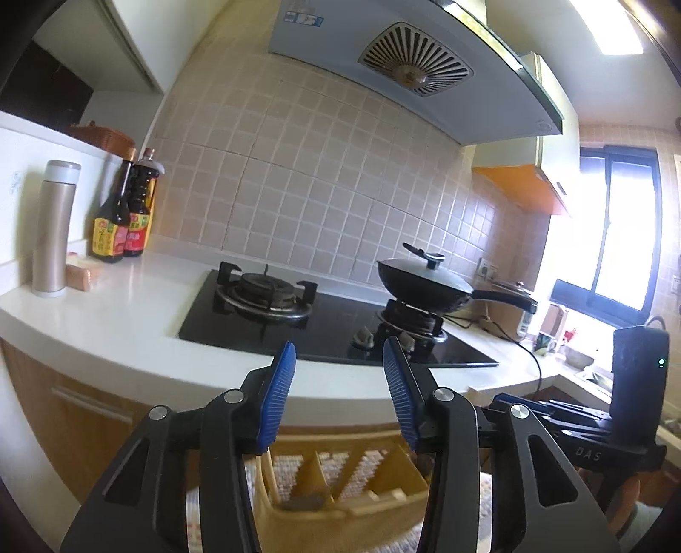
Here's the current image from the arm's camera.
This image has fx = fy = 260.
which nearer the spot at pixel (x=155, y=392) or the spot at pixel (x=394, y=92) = spot at pixel (x=155, y=392)
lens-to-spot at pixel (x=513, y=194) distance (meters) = 1.06
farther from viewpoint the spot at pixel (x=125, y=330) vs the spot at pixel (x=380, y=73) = spot at pixel (x=380, y=73)
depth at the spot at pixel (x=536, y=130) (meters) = 0.58
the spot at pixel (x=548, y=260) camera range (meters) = 1.12
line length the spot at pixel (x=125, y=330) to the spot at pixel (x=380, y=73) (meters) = 0.97
